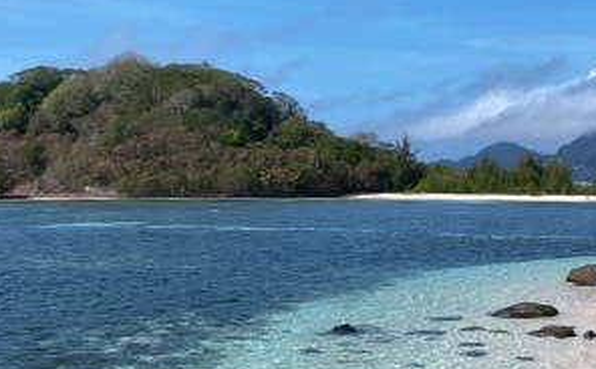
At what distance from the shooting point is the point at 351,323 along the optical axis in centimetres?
3229

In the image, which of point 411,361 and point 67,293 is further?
point 67,293

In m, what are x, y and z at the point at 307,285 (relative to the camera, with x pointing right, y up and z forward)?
(0.41, -4.77, 44.73)

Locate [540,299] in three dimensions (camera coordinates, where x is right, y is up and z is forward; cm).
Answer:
(977, -462, 3824)

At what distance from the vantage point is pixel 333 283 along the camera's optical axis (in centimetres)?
4561

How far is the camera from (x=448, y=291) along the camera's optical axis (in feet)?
137

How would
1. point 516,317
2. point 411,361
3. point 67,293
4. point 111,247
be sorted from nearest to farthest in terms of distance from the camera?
point 411,361 < point 516,317 < point 67,293 < point 111,247

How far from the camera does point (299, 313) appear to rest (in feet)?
115

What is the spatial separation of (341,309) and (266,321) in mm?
4136

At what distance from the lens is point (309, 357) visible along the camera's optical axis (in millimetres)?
25856

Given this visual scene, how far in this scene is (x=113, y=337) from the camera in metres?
29.4

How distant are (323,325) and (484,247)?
38.8 meters

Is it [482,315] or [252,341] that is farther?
[482,315]

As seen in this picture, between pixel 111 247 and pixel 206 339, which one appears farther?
pixel 111 247

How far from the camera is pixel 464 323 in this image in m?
32.0

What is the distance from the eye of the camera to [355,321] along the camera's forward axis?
108ft

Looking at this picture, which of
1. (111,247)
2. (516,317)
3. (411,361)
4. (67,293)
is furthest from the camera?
(111,247)

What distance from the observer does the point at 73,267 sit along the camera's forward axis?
52.8 meters

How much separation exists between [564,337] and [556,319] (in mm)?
3998

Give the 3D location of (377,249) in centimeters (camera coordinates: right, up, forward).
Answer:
(563, -458, 6714)

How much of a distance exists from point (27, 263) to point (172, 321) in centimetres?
2427

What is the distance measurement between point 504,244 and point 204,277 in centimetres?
3024

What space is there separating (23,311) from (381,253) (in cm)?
3302
